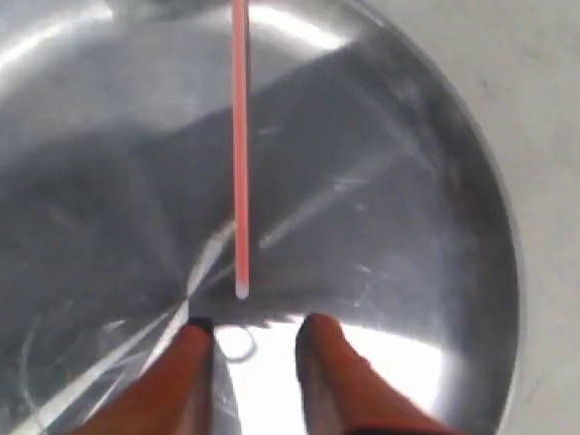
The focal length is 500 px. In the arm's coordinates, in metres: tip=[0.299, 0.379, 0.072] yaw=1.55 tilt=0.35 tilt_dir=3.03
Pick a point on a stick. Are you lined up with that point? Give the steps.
Stick: pixel (241, 151)
Going straight down, the gripper lands at: (251, 299)
Gap right in the image ≈ -0.005 m
Gap up in the image ≈ 0.057 m
Image right, in the arm's axes = (cos(yaw), sin(yaw)) = (cos(1.55), sin(1.55)) = (0.021, 1.000)
Image up, in the arm's axes = (-sin(yaw), cos(yaw)) = (-1.000, 0.021)
Move = gap right × image right + gap up × image up = -0.005 × (0.021, 1.000) + 0.057 × (-1.000, 0.021) = (-0.057, -0.004) m
Target = tip + move = (0.299, 0.379) + (-0.057, -0.004) = (0.242, 0.375) m
Distance to move = √((-0.057)² + (-0.004)²) = 0.057 m
Lined up (within 0.02 m)? 0.057 ≥ 0.02, so no
